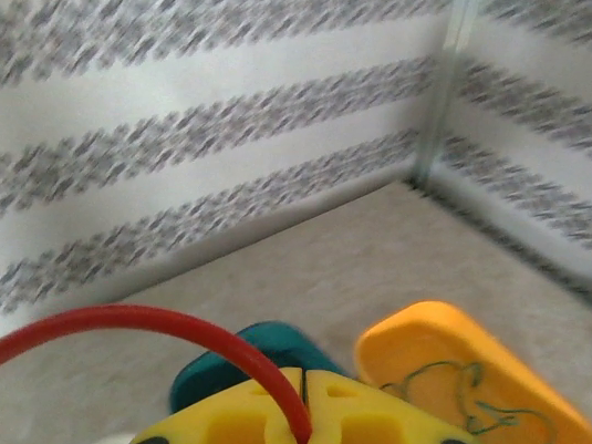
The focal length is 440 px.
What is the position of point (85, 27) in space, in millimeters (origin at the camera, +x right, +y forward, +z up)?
(-202, 421, 187)

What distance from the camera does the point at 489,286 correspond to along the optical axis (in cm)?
65.0

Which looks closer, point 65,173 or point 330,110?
point 65,173

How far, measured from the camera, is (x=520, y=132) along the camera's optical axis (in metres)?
0.701

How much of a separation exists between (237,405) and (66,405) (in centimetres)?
50.5

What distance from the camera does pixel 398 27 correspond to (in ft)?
2.172

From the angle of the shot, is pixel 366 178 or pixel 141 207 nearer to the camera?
pixel 141 207

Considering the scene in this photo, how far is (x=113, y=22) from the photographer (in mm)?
434

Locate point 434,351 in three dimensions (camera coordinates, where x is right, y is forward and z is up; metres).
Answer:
(0.177, 0.549, -0.165)

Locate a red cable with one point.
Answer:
[120, 324]

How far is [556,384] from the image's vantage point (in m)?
0.525

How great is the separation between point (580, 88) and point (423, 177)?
1.074 ft

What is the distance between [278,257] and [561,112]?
18.71 inches

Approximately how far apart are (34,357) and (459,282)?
585 mm

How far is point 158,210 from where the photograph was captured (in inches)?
22.92

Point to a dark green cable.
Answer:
[471, 423]

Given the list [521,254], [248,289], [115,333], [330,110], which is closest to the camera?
[115,333]

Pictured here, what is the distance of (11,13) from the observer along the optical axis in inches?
15.08

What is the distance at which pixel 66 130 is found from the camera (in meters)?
0.460
